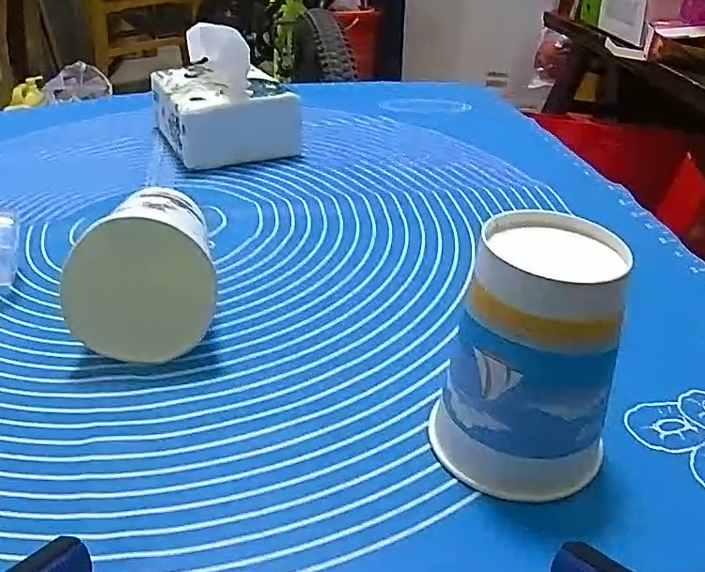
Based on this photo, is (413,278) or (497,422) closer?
(497,422)

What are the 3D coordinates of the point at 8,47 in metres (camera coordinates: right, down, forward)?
(-0.933, -0.690, 1.705)

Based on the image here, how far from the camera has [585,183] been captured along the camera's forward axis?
20.11 inches

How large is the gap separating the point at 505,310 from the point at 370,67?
219.7 centimetres

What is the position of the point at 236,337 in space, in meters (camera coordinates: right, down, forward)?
(-0.053, 0.023, 0.318)

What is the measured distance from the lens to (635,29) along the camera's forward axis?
1.033m

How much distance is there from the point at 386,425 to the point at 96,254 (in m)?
0.137

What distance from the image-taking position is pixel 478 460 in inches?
9.31

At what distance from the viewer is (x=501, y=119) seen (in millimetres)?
647

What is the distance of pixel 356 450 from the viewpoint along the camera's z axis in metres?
0.258

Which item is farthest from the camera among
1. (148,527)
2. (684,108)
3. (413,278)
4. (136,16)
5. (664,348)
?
(136,16)

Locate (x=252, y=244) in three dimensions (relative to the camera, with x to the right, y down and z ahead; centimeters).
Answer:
(-5.7, -2.4, 40.0)

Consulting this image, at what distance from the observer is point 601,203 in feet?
1.572

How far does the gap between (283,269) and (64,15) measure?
204.6 centimetres

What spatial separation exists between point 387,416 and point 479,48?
4.766 ft

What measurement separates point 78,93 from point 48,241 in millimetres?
1624

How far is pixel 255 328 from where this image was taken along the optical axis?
1.067 feet

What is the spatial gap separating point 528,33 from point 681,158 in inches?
22.21

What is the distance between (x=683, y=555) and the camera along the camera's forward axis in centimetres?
21.4

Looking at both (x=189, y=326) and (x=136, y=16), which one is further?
(x=136, y=16)

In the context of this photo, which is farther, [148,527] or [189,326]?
[189,326]

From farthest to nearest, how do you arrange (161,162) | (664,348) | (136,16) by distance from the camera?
(136,16)
(161,162)
(664,348)

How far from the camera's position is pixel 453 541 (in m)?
0.220
